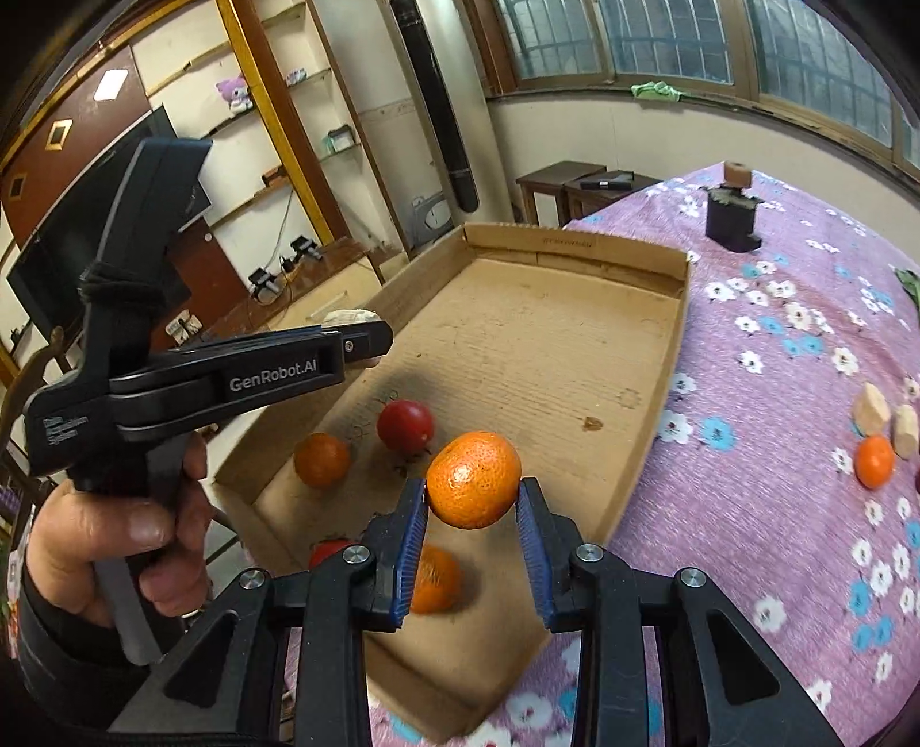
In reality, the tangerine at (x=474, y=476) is 31 mm wide.
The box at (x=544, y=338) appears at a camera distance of 231 mm.
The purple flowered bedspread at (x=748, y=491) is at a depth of 140 mm.
